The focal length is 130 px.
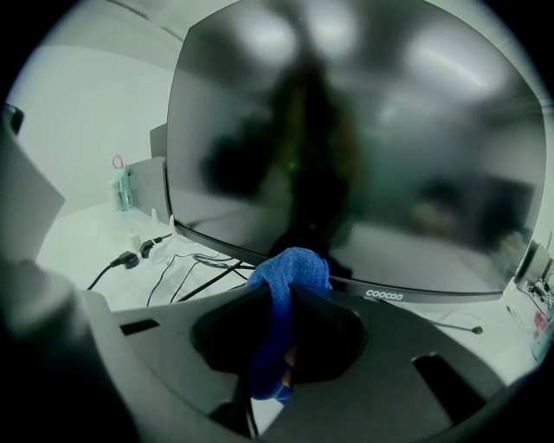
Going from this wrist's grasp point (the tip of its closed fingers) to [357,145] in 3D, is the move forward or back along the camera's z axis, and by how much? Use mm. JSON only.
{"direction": "back", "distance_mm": 29}

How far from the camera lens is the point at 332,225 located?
0.338 ft

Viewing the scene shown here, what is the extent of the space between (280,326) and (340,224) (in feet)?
0.312

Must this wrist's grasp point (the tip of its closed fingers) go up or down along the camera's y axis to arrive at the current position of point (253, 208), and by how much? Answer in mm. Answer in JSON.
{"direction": "up", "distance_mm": 65}

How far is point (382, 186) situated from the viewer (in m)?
0.080

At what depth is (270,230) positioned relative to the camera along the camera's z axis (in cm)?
12.5

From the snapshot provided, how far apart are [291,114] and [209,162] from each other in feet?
0.307

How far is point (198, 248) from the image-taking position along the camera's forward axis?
29.5 cm

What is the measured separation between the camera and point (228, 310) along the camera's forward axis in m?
0.058

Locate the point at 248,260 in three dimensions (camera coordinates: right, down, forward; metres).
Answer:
(-0.038, 0.045, 0.146)

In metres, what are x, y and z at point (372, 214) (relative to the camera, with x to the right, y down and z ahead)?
(0.071, -0.005, 0.089)

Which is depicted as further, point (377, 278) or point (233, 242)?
point (233, 242)

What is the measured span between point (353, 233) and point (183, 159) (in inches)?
8.16

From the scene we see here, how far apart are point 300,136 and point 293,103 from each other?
28mm

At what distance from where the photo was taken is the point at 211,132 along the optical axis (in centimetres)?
11.0

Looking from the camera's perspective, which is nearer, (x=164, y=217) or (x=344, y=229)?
(x=344, y=229)

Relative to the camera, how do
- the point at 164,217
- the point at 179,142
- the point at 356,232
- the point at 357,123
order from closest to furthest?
1. the point at 357,123
2. the point at 356,232
3. the point at 179,142
4. the point at 164,217

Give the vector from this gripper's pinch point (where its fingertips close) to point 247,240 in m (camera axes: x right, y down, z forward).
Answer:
(-0.030, -0.031, 0.033)

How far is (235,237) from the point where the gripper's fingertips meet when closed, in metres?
0.068

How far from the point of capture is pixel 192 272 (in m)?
0.232

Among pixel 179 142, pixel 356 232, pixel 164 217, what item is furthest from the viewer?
pixel 164 217

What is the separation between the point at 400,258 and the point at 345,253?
52 millimetres

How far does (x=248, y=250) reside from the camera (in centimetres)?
14.4

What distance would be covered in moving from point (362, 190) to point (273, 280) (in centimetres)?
9.5

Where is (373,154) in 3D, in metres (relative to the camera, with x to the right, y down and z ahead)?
(0.065, -0.047, 0.075)

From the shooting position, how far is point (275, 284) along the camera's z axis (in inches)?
3.67

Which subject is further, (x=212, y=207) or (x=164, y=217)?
(x=164, y=217)
